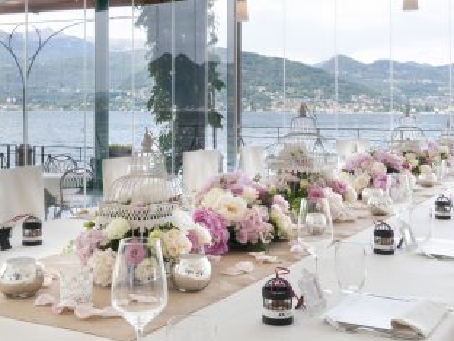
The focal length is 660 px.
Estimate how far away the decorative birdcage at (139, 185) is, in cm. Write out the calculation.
Opposite edges: (145, 129), (144, 230)
Actual size ≈ 27.6 cm
Size in pixels = √((145 − 144)² + (230 − 129)²) = 101 px
Distance = focal length × actual size / size in pixels = 660 × 27.6 / 101 = 180.4 cm
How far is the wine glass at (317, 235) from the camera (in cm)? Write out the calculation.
Opposite edges: (315, 196), (315, 272)
Actual size ≈ 20.8 cm
Size in pixels = 272 − 196 = 76 px
Distance = focal length × actual size / size in pixels = 660 × 20.8 / 76 = 180.6 cm
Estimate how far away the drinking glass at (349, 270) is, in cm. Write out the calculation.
Opposite edges: (350, 241), (350, 292)
Actual size ≈ 12.7 cm
Size in pixels = 292 − 241 = 51 px
Distance = focal length × actual size / size in pixels = 660 × 12.7 / 51 = 164.4 cm
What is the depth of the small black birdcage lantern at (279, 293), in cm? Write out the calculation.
Opposite edges: (279, 268), (279, 326)
Actual size ≈ 13.0 cm
Size in pixels = 326 − 268 = 58 px
Distance = focal length × actual size / size in pixels = 660 × 13.0 / 58 = 147.9 cm
